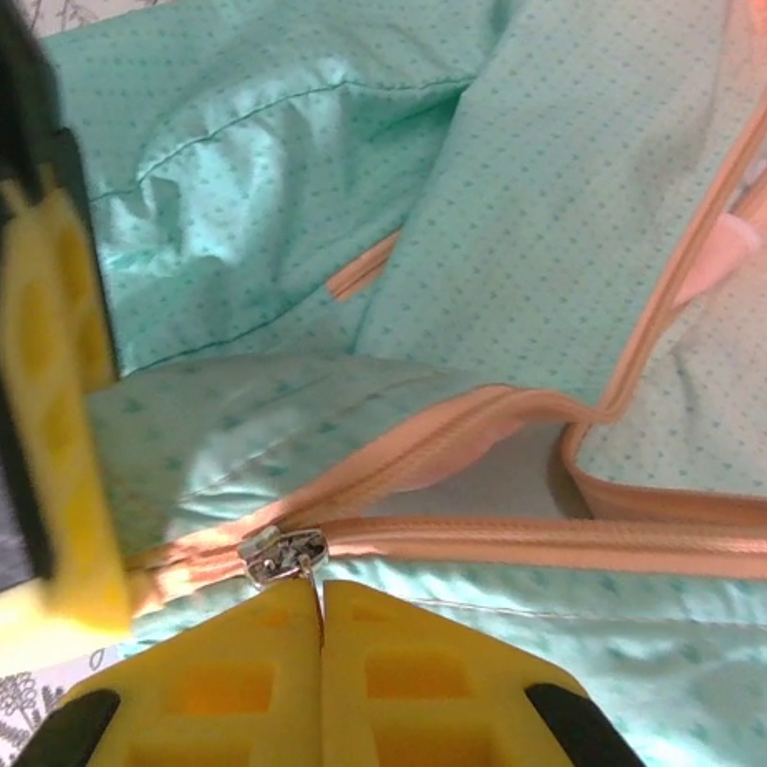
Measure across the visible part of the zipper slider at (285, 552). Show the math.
Actual size ≈ 1.2 cm
Edges: (244, 562), (326, 543)
Size in pixels = √((326 - 244)² + (562 - 543)²) = 84 px
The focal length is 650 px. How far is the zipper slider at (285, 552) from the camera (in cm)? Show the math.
Distance = focal length · actual size / size in pixels = 650 · 1.2 / 84 = 9.3 cm
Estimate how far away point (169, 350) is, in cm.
19.5
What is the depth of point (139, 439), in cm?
9.7
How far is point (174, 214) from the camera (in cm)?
20.5
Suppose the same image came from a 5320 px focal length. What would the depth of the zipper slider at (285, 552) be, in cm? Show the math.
Distance = focal length · actual size / size in pixels = 5320 · 1.2 / 84 = 76.0 cm
